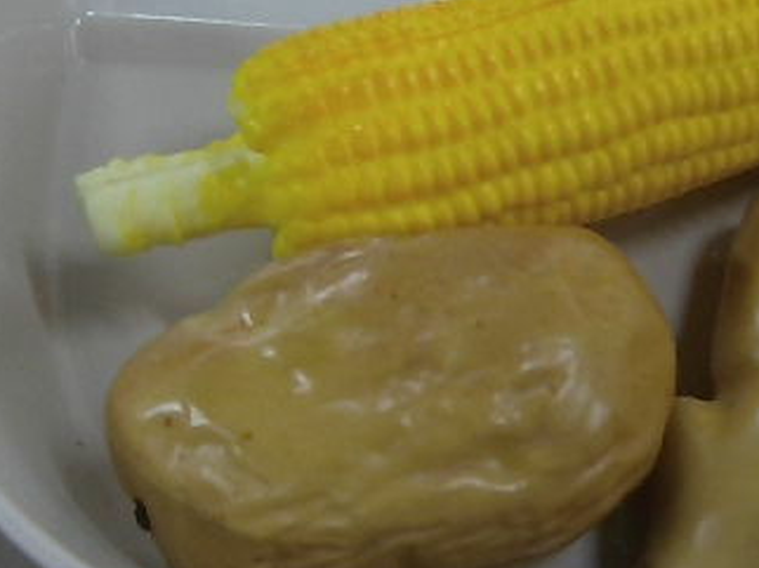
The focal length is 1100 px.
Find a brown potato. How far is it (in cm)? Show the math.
Location: (397, 418)
Opposite edges: (124, 480), (673, 356)
Size in the image = √((673 − 124)² + (480 − 356)²) = 563 px
True size ≈ 8.4 cm
Distance from the camera = focal length × true size ÷ size in the image = 1100 × 8.4 ÷ 563 = 16.4 cm
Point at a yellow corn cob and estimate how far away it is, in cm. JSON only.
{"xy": [585, 95], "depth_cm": 19.1}
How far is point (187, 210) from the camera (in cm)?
19.3
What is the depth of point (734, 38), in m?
0.198
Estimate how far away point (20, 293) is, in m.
0.204
